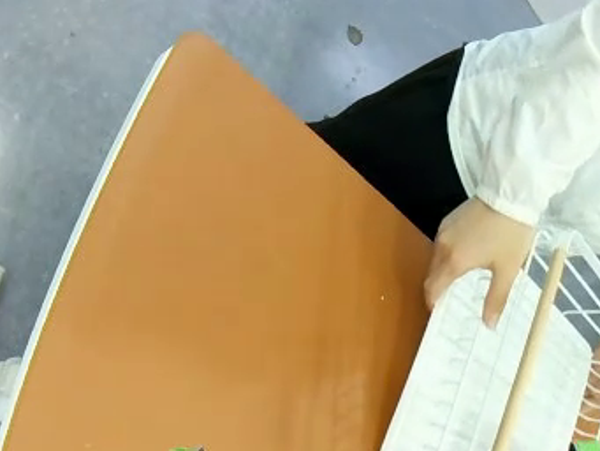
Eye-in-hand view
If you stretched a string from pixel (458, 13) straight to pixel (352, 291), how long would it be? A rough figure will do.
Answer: Roughly 223 cm
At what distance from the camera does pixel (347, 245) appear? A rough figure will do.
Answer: Roughly 66 cm
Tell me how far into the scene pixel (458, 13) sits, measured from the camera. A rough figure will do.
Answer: Roughly 257 cm
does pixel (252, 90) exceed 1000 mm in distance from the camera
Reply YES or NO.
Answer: NO
